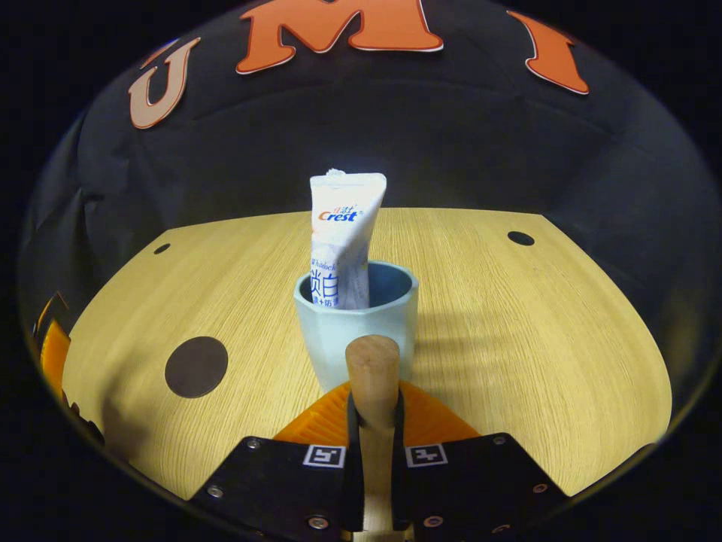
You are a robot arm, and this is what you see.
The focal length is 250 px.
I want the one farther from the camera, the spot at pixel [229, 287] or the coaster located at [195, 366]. spot at pixel [229, 287]
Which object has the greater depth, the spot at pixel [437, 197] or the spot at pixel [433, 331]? spot at pixel [437, 197]
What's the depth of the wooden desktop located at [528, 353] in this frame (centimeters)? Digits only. 18.1
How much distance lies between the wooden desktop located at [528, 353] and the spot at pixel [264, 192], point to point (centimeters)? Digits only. 59.5
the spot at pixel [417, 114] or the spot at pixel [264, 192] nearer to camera spot at pixel [417, 114]
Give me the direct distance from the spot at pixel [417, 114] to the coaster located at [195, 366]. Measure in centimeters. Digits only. 54.2
